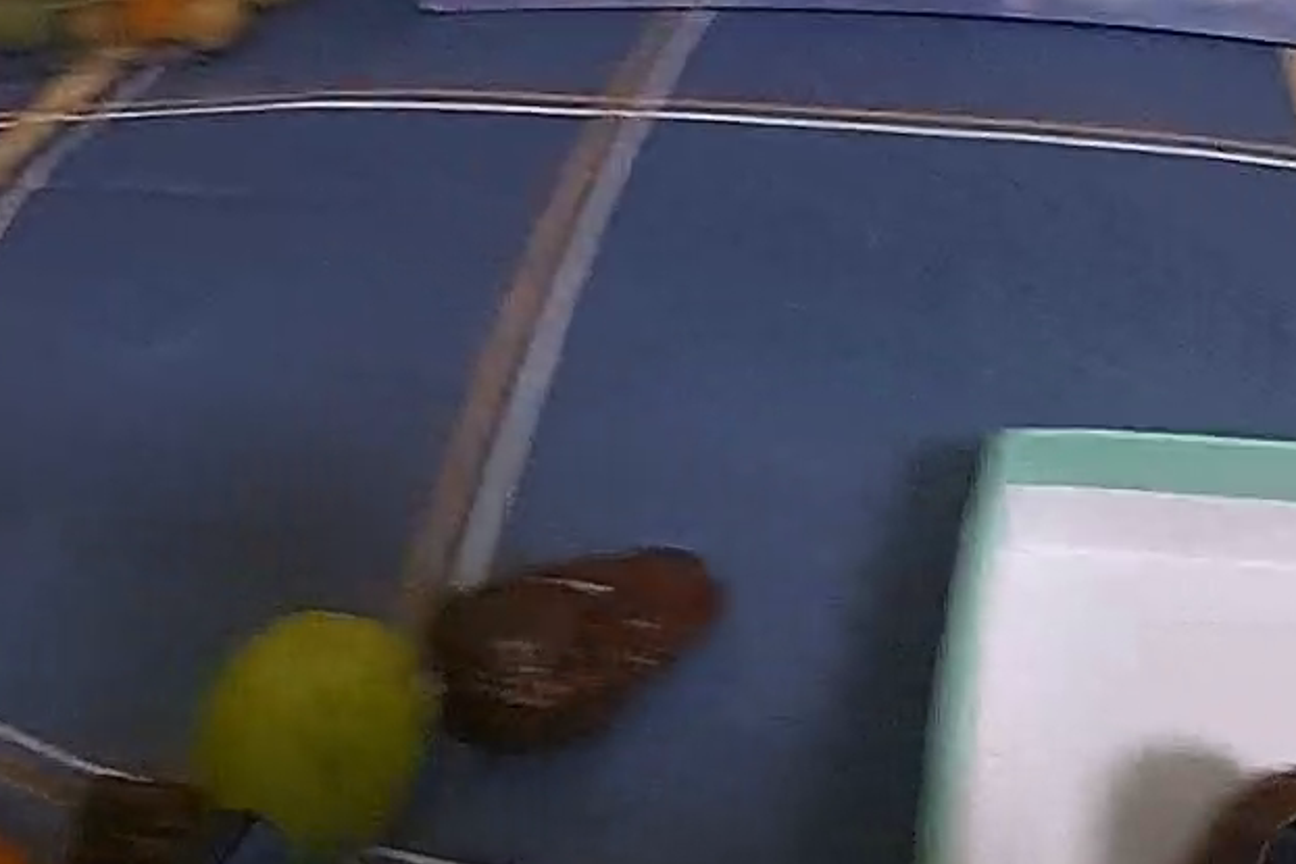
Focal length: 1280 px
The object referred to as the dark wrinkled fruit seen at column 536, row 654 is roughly 50 millimetres long.
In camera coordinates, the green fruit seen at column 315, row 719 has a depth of 199 millimetres.
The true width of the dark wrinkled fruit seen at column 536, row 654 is 30 millimetres.
